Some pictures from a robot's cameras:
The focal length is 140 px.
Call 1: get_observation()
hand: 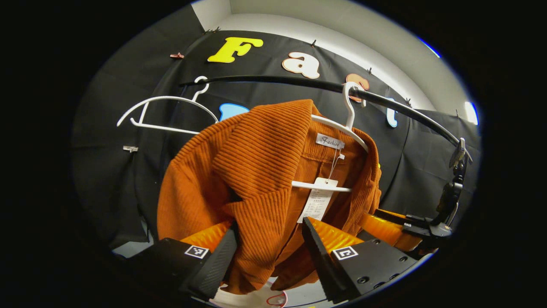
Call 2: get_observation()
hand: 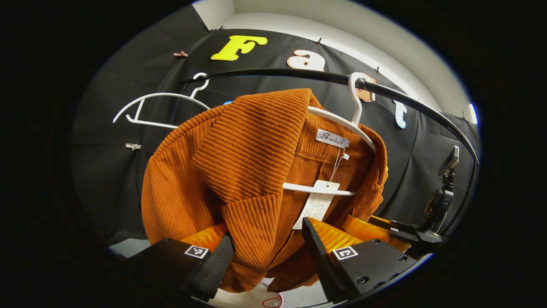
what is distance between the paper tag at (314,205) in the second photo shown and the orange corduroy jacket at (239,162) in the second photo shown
Roughly 4.9 inches.
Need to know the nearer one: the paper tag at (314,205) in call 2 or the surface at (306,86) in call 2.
The paper tag at (314,205) in call 2.
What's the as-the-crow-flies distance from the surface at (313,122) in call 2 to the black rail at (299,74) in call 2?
Roughly 4.0 inches.
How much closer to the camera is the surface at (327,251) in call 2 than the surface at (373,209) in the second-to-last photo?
5.2 inches.
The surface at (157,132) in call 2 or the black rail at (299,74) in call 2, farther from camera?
The surface at (157,132) in call 2.
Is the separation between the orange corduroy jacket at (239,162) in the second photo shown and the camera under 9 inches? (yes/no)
Yes.
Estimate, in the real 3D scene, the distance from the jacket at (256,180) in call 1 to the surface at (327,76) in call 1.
Roughly 34.0 inches.
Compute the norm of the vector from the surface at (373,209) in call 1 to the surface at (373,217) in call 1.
Roughly 2.2 inches.
